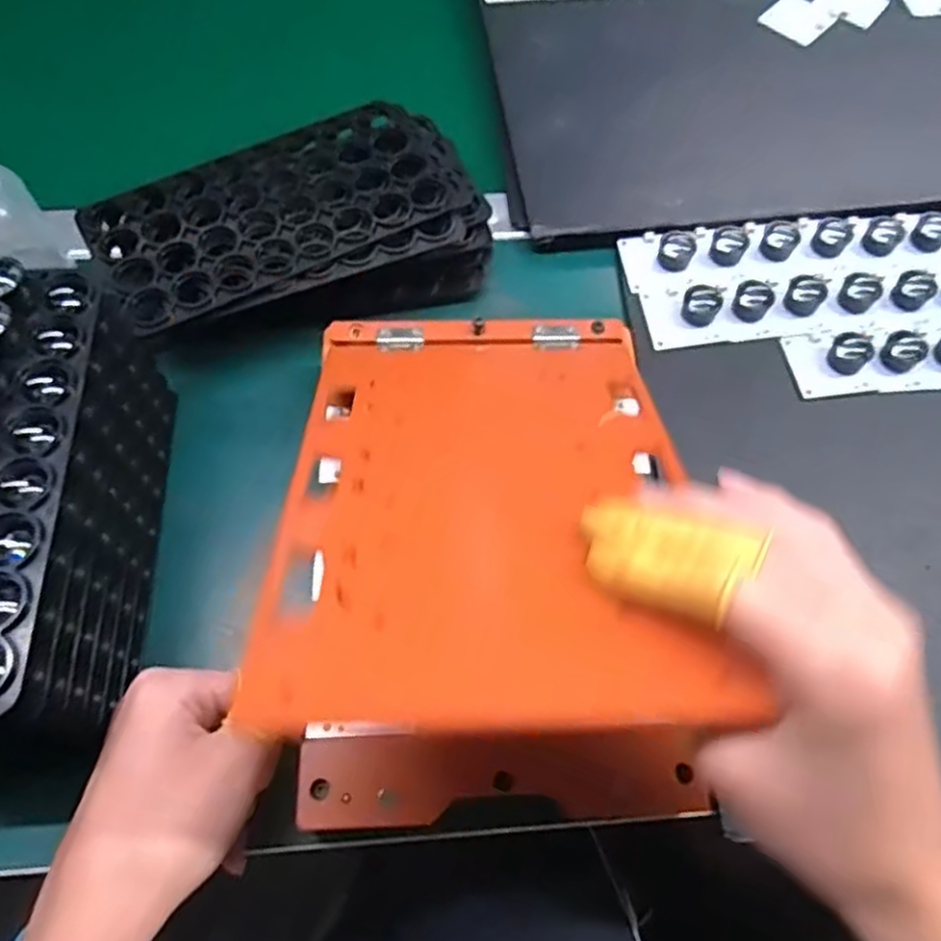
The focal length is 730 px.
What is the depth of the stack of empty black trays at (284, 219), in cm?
43.2
